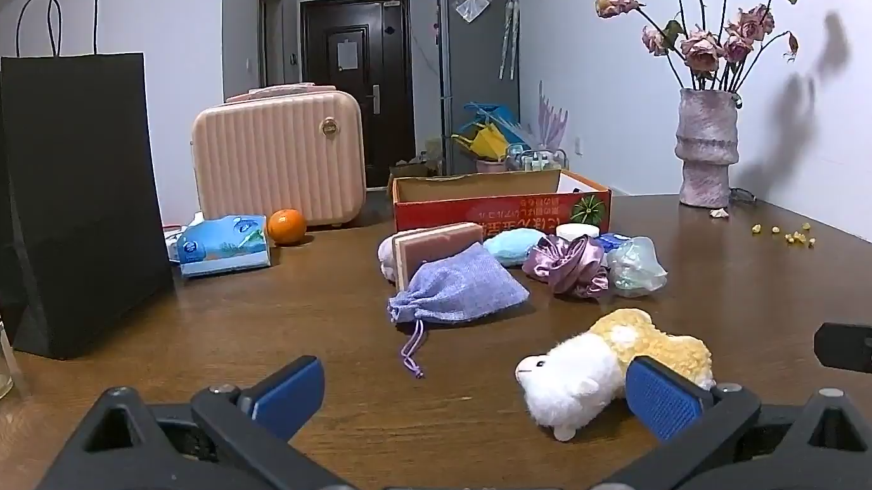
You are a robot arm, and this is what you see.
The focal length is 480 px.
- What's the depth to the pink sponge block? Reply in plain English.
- The pink sponge block lies at roughly 50.1 cm from the camera.
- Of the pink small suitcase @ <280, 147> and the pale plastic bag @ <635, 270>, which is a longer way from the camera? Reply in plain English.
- Between the pink small suitcase @ <280, 147> and the pale plastic bag @ <635, 270>, the one lying at greater depth is the pink small suitcase.
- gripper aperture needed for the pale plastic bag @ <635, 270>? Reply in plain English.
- For the pale plastic bag @ <635, 270>, the width is 5.9 cm.
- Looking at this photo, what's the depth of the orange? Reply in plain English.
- The distance from the camera to the orange comes out to 72.0 cm.
